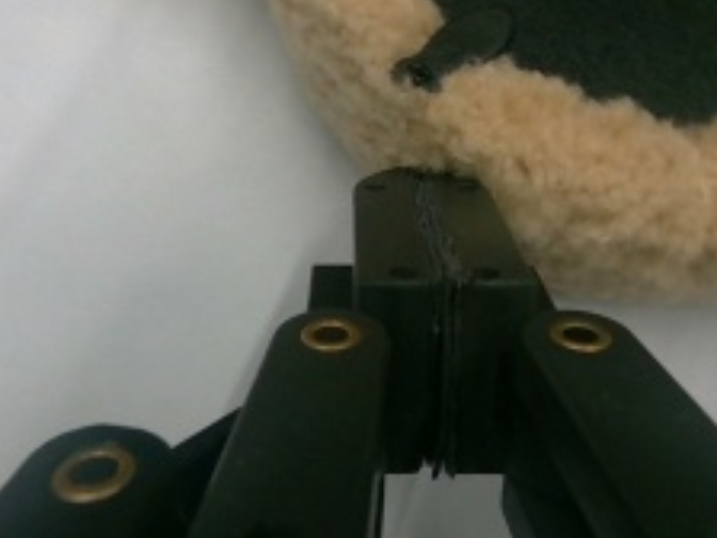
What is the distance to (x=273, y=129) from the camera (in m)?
0.122

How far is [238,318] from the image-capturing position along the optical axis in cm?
10.9

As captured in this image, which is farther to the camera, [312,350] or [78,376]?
[78,376]

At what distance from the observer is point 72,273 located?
11.1cm

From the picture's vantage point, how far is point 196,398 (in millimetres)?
104

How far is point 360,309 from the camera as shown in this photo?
3.12 inches

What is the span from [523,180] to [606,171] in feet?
0.038

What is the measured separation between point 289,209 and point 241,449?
0.201 ft

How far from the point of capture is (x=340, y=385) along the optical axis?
2.68 inches

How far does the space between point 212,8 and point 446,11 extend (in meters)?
0.052

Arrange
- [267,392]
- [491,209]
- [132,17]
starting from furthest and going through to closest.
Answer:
1. [132,17]
2. [491,209]
3. [267,392]

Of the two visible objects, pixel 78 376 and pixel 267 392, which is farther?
pixel 78 376

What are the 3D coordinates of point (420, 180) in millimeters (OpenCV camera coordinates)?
(9, -13, 101)

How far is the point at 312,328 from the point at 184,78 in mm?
69

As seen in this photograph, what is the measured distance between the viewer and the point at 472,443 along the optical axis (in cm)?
8.2

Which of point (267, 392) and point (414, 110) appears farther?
point (414, 110)

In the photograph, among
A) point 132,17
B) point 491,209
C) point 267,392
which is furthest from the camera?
point 132,17

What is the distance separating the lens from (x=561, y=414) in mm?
66

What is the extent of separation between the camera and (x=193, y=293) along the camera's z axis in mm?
110

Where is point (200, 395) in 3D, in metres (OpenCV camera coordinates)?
(-0.024, 0.019, 0.104)

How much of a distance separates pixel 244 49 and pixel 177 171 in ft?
0.092

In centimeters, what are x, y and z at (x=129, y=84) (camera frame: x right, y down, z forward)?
(-4.1, -3.3, 12.5)
